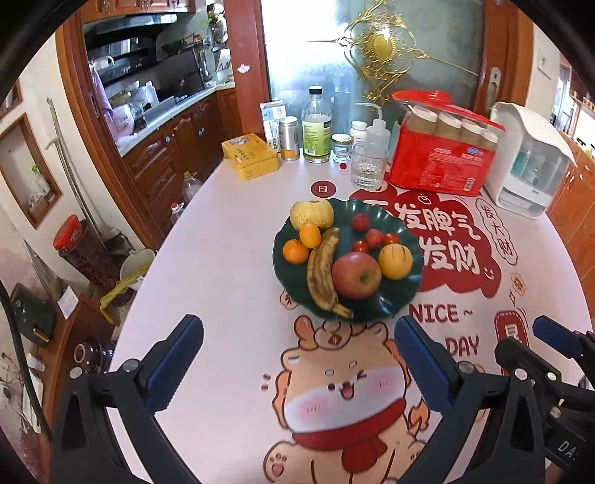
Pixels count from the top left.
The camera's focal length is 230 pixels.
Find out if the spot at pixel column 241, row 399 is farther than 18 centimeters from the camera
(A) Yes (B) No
(A) Yes
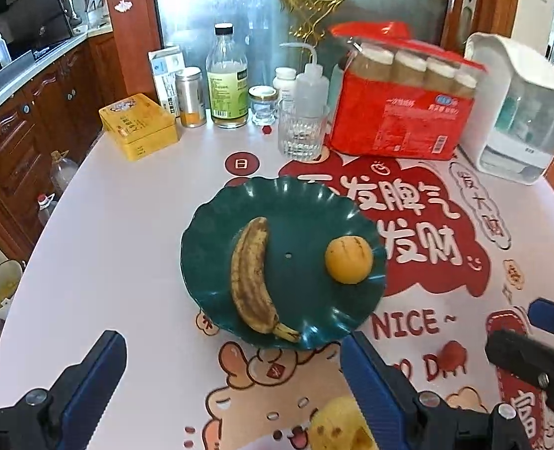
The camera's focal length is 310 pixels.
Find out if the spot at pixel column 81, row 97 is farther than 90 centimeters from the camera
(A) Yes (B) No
(A) Yes
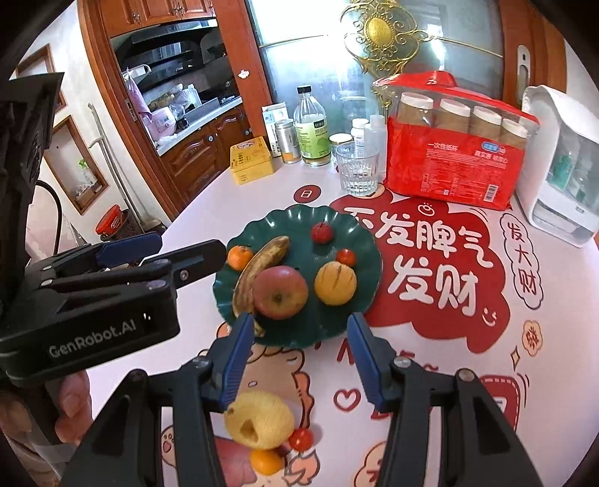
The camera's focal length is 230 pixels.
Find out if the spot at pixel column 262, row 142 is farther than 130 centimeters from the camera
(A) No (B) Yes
(A) No
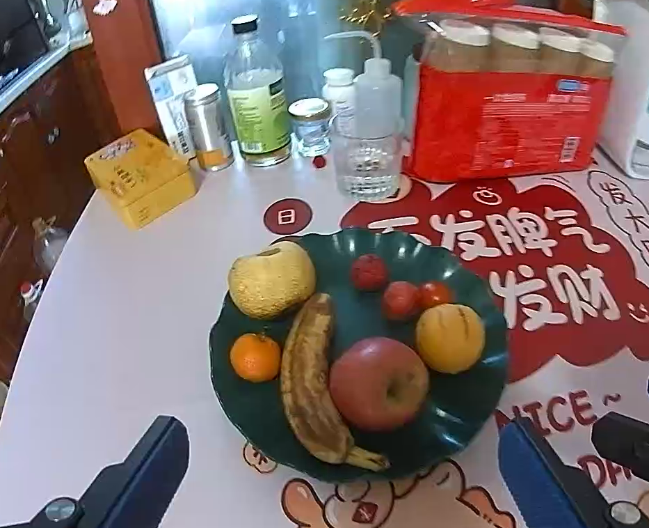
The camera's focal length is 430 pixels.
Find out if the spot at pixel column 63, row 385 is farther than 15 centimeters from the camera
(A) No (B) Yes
(B) Yes
